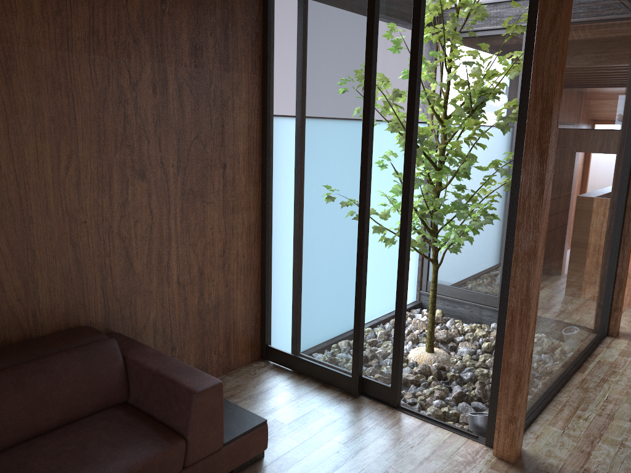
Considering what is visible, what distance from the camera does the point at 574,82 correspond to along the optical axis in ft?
8.56

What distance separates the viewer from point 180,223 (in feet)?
9.42

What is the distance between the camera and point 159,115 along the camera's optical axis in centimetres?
268

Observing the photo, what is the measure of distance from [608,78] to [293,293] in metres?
2.18

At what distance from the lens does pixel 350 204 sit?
9.54ft

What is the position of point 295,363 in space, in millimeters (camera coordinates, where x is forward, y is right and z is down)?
(3331, -177, 757)

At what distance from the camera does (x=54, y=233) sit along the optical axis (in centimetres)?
236

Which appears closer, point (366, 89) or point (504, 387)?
point (504, 387)

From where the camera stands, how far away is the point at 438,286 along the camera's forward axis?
4984 millimetres

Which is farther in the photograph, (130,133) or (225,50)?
(225,50)

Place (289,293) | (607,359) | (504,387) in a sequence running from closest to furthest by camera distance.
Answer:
(504,387) < (289,293) < (607,359)

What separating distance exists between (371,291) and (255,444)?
1.01 m

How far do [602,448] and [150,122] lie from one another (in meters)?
2.69

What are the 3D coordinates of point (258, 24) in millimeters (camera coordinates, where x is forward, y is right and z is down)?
(3082, -372, -1212)

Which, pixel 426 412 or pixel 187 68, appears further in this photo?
pixel 426 412

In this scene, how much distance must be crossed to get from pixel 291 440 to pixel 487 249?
2.69m

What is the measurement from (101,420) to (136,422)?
0.46 ft

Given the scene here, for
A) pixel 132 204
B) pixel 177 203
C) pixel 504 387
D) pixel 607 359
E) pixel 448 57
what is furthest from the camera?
pixel 607 359

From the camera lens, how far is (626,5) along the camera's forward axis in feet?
10.4

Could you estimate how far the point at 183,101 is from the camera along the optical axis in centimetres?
277

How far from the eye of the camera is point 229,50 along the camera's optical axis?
2.95 metres

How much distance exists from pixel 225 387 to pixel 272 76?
1.80 m

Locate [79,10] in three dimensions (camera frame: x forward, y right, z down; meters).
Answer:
(2.31, -1.03, -0.97)
